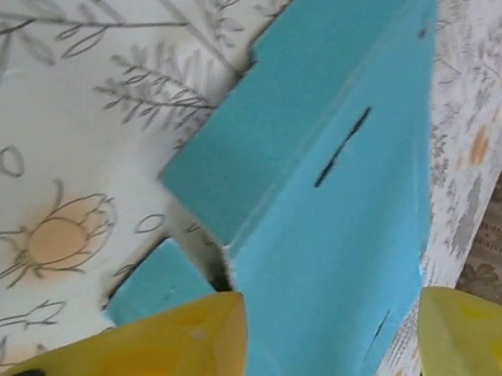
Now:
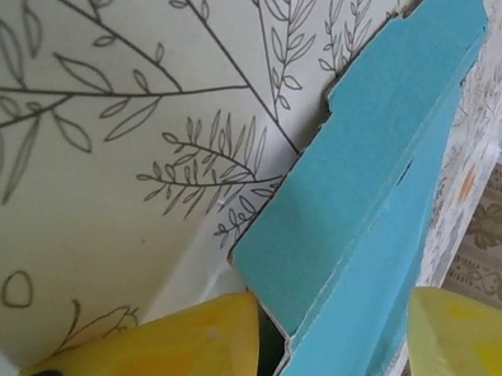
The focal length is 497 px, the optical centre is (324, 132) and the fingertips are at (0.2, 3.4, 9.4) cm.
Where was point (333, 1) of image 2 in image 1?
out of view
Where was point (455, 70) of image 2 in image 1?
[393, 20]
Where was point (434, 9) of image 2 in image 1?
out of view
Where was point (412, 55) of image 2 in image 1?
[343, 7]
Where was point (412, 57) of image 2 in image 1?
[343, 9]
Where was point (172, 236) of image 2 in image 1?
[134, 143]
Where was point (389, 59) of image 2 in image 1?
[318, 10]
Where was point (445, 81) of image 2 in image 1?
[381, 31]
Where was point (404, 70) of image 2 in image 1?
[336, 21]
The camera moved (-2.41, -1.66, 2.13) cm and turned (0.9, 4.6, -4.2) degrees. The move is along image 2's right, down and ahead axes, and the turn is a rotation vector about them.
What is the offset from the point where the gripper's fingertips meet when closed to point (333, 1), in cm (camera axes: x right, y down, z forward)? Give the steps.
Same point in image 1: out of view, so can't triangulate
Depth ≈ 10.2 cm
Right of the camera = (x - centre x) × depth / focal length = (333 - 324) × 10.2 / 497 = 0.2 cm
Down from the camera = (y - centre y) × depth / focal length = (1 - 132) × 10.2 / 497 = -2.7 cm
From the fingertips = (right, down, depth) - fingertips = (0.2, -2.7, 10.2) - (0.2, 3.4, 9.4) = (0.0, -6.1, 0.8) cm
If I closed now, would that point be between the fingertips? no
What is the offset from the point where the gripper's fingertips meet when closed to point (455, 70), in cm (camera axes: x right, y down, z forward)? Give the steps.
Same point in image 1: (393, 20)
Lens distortion: small
With the camera's turn undone = (393, 20) rotated by (-0.9, -4.6, 4.2) degrees = (360, 33)
Shift in x = 360 - 455 = -95 px
Pixels from centre = 360 - 324 = 36 px
Depth = (focal length × move right - pixels from centre × move ahead) / shift = (497 × (-2.41) - 36 × 2.13) / (-95) = (-1197.77 - 76.68) / (-95) = -1274.45 / (-95) = 13.4 cm
Right of the camera = (x - centre x) × depth / focal length = (455 - 324) × 13.4 / 497 = 3.5 cm
Down from the camera = (y - centre y) × depth / focal length = (70 - 132) × 13.4 / 497 = -1.7 cm
From the fingertips = (right, down, depth) - fingertips = (3.5, -1.7, 13.4) - (0.2, 3.4, 9.4) = (3.3, -5.1, 4.0) cm
If I closed now, would that point be between the fingertips? no
